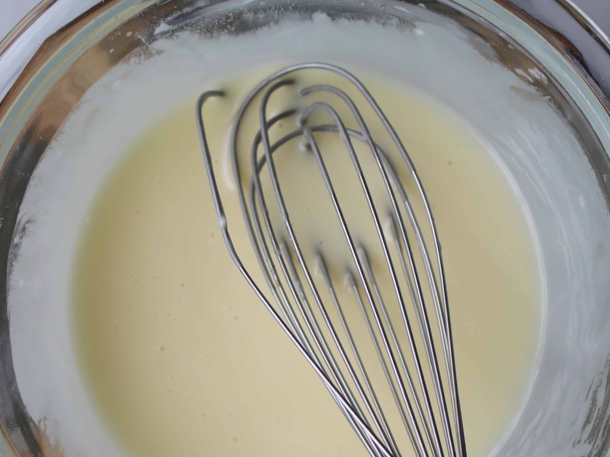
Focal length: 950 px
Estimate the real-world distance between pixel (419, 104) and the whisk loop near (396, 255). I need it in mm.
About 50 mm.

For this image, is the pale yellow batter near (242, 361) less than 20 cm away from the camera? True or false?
False.

